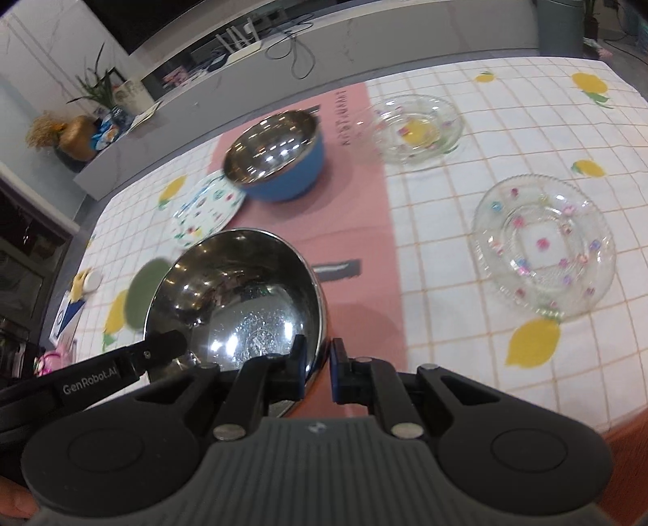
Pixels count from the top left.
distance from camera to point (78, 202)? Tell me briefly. Point (78, 202) has a depth from the camera of 194.4 centimeters.
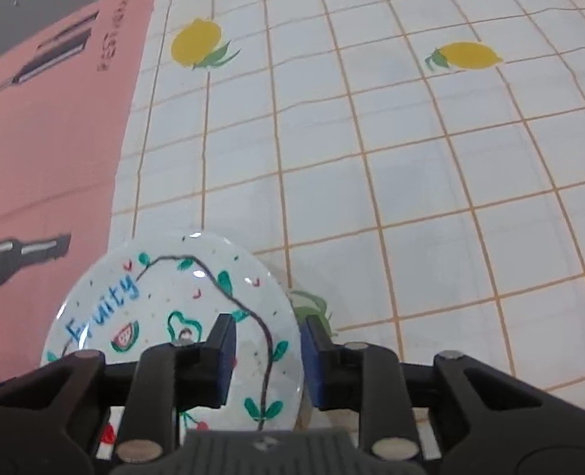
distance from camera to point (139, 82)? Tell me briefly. Point (139, 82) has a depth from the camera of 34.2 centimeters.
